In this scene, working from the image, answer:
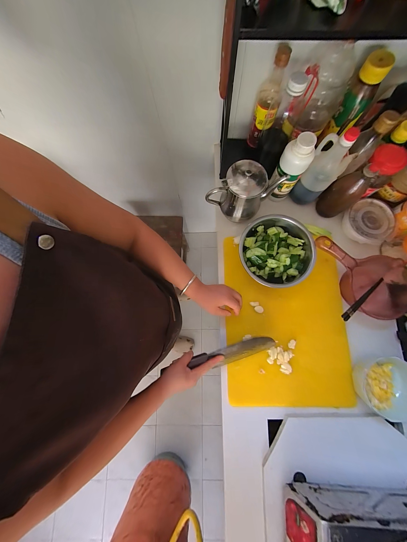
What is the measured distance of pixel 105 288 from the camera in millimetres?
238

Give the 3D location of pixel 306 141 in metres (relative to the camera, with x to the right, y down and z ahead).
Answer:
(0.238, -0.299, 0.430)

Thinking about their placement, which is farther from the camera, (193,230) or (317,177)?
(193,230)

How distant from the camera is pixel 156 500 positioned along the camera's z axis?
34.02 inches

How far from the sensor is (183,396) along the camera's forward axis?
1220 mm

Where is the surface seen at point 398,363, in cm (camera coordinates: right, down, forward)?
(50.3, 23.9, 48.0)

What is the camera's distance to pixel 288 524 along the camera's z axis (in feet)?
1.352

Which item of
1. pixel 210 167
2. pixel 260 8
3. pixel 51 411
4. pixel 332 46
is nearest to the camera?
pixel 51 411

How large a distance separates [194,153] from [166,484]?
1.553 m

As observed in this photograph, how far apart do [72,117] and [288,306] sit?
87.5 cm

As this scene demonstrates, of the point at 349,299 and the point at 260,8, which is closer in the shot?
the point at 260,8

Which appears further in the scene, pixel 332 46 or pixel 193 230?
pixel 193 230

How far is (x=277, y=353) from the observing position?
0.509 meters

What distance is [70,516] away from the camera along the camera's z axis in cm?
110.9

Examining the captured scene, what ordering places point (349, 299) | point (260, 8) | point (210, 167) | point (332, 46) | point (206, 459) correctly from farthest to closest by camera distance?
1. point (206, 459)
2. point (210, 167)
3. point (349, 299)
4. point (332, 46)
5. point (260, 8)

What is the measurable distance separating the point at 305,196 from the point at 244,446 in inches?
28.42

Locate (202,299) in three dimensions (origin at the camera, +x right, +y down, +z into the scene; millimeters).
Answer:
(-2, 71, 457)

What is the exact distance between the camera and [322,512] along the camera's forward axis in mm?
371

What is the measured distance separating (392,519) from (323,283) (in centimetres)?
48.5

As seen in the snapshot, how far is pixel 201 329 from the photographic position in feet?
4.339

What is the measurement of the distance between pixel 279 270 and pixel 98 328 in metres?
0.450

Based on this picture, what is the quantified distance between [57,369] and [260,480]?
1.886 ft

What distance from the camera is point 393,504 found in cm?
39.7
